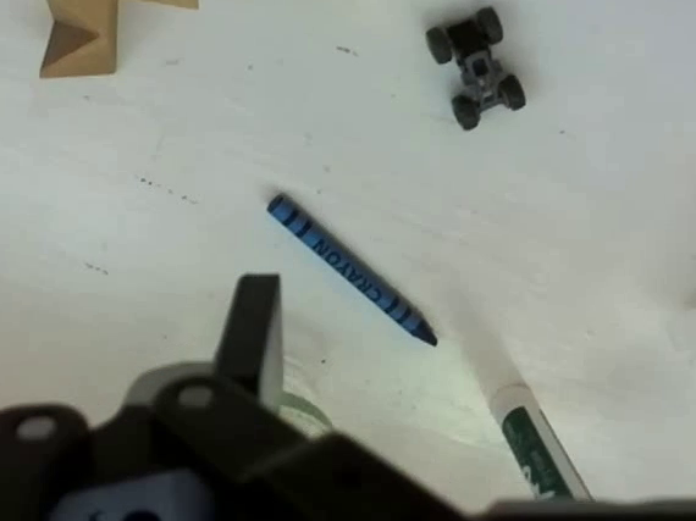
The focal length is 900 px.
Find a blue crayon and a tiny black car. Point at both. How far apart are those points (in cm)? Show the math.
Blue crayon: at (352, 267), depth ≈ 32.8 cm
Tiny black car: at (476, 67), depth ≈ 31.0 cm
Gap in the image plane ≈ 8.3 cm
Depth gap = 32.8 − 31.0 = 1.8 cm
Total distance = √(gap in the image plane² + depth gap²) = √(8.3² + 1.8²) = 8.5 cm
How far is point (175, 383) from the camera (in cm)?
11.7
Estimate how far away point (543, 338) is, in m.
0.351
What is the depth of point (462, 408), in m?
0.356
